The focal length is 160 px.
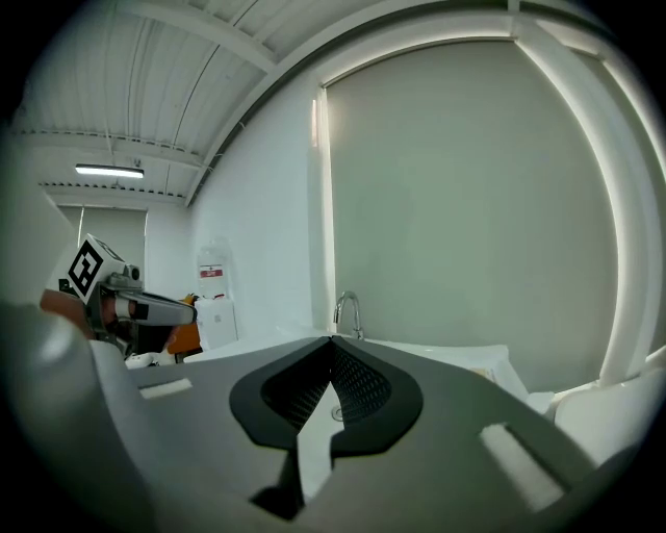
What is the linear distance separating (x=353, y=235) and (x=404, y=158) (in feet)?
1.456

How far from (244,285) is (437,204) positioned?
1.314 metres

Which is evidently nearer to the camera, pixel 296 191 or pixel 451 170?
pixel 451 170

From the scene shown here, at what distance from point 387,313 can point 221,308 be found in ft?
4.399

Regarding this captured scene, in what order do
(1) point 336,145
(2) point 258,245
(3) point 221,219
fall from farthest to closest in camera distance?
(3) point 221,219 → (2) point 258,245 → (1) point 336,145

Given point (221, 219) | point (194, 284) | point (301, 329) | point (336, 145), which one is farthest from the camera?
point (194, 284)

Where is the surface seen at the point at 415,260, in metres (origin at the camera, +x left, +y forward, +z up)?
(-0.334, 0.610, 0.007)

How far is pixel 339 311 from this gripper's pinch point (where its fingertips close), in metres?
0.324

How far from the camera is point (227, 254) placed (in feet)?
4.246

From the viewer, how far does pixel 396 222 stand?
2.135 ft

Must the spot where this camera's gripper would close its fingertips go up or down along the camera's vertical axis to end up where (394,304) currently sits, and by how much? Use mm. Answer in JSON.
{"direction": "down", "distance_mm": 132}

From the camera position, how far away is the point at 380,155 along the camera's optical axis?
67.9 cm

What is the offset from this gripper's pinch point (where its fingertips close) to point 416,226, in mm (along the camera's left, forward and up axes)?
(-348, 498, 204)

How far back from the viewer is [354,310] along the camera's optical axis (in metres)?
0.510

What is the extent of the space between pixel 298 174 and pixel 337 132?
40.5 centimetres

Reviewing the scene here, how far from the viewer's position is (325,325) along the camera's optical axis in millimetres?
775

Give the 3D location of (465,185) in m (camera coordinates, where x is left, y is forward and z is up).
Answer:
(-0.525, 0.487, 0.308)

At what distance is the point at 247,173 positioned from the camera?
1135 mm

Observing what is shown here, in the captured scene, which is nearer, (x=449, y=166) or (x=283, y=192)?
(x=449, y=166)

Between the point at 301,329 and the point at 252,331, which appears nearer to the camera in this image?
the point at 301,329

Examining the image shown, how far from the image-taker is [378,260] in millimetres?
698

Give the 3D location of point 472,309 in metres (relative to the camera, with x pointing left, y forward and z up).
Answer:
(-0.537, 0.483, -0.184)

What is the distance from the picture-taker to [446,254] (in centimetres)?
54.3

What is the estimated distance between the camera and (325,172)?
848mm

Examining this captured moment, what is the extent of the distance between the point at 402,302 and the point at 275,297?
2.221 ft

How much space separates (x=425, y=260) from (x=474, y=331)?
35.7 centimetres

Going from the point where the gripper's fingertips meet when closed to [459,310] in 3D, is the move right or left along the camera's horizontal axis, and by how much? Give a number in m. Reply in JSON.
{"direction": "right", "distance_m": 0.498}
